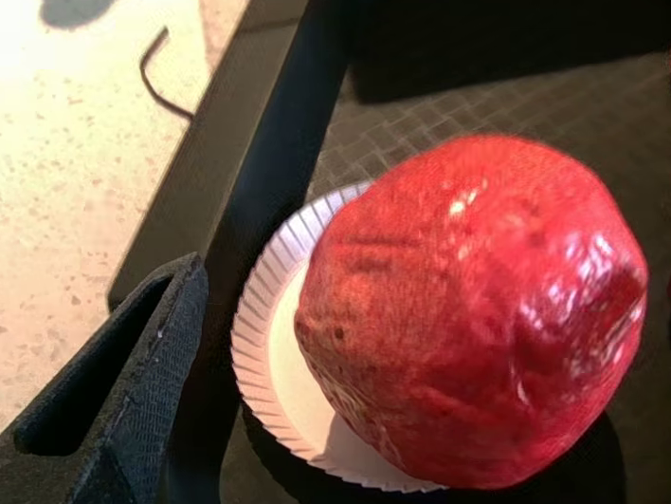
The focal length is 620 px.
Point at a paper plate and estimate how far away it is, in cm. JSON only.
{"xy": [281, 390], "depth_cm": 16.9}
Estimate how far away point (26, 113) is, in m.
0.26
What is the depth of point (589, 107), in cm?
23.1
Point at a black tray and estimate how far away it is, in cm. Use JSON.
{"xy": [445, 44], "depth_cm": 25.0}
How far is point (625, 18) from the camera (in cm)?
25.2
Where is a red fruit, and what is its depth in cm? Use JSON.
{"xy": [470, 314], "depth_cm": 10.5}
